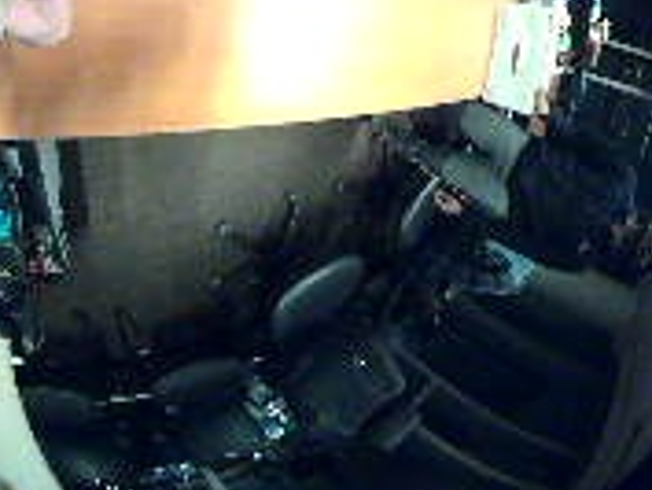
I need the actual distance from the surface at <381, 9> to the surface at <447, 5>, not the on-screen one. No need to be exact. Write numbers in words. -> Twenty-four centimetres
What depth does the camera see the surface at <381, 9> at? No need to be exact. Write numbers in words. -> Twenty-eight centimetres
Give me the depth of the surface at <149, 145>. No need to be exact. Write numbers in words. -> Eighty-five centimetres
If I'm looking through this camera, how far away is the surface at <204, 222>? No need to be exact. Write numbers in words. -> One hundred thirty centimetres
How far back is the surface at <208, 289> relative to the surface at <447, 5>, as seen by the camera? No need to be exact. Write numbers in words. -> One hundred twenty-eight centimetres
How far from the surface at <436, 215> is the surface at <208, 289>? No need to be exact. Write numbers in words. -> One hundred fifty-six centimetres
Looking at this photo, is the surface at <436, 215> or the surface at <160, 178> farther from where the picture was taken? -> The surface at <436, 215>
Now find how far the surface at <204, 222> is from the surface at <149, 145>. No need to be exact. Write numbers in words. -> Fifty-one centimetres
